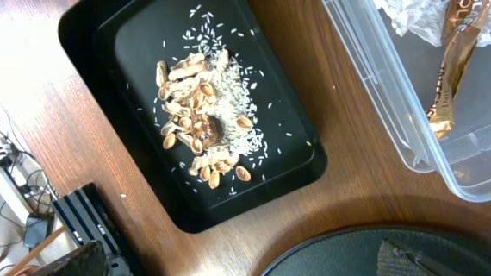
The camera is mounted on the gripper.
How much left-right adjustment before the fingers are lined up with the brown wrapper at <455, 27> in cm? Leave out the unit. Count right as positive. +17.9
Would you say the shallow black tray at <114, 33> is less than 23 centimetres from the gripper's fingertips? no
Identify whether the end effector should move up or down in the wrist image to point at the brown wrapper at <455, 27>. up
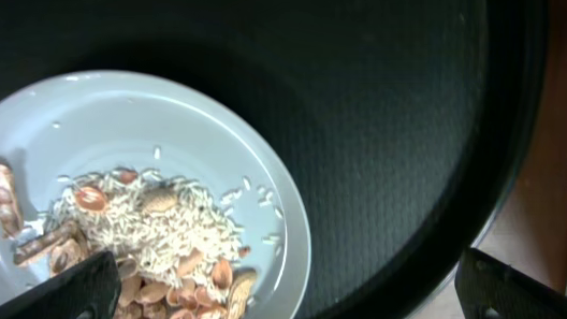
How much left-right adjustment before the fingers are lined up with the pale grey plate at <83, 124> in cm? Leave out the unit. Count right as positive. -10.6
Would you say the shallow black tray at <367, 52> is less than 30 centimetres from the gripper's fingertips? yes
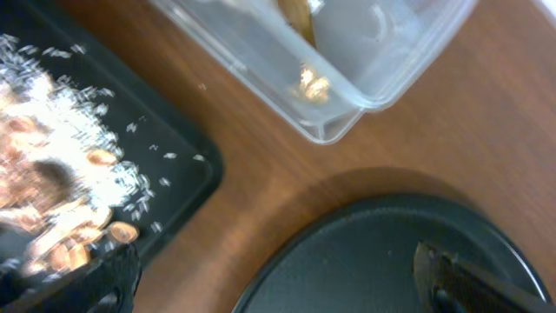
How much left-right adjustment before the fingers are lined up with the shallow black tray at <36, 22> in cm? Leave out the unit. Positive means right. -19.4
